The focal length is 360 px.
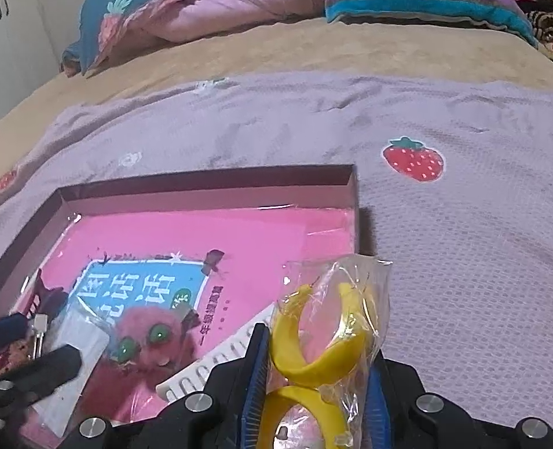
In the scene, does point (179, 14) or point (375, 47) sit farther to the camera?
point (179, 14)

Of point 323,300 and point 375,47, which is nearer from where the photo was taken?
point 323,300

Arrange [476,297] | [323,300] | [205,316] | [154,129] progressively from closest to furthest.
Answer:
[323,300] → [476,297] → [205,316] → [154,129]

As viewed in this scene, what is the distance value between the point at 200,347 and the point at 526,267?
212mm

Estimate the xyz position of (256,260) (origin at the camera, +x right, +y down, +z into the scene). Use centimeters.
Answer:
(-1.4, 2.4, 24.4)

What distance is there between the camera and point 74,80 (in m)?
1.168

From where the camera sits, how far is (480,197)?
0.804 ft

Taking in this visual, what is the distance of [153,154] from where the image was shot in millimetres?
391

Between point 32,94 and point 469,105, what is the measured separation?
166.4cm

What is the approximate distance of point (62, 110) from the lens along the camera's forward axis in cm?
81.5

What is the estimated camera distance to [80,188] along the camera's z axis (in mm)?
320

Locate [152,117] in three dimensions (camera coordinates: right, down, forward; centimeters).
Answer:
(-18.3, -15.8, 48.4)

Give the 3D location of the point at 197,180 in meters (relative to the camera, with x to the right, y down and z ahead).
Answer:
(-0.065, -0.037, 0.288)

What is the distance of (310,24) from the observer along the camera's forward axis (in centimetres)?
94.8

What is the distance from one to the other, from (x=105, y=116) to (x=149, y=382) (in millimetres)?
479

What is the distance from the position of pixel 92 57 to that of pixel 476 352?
139.4cm

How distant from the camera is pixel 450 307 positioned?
0.597ft

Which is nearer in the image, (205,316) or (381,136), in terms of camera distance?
(205,316)

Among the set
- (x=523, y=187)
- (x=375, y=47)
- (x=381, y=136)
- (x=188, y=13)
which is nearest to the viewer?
(x=523, y=187)

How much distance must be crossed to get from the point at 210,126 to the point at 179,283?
0.793ft

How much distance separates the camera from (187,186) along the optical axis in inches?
11.52

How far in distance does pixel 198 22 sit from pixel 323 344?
46.85 inches

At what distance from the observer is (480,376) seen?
0.481 ft
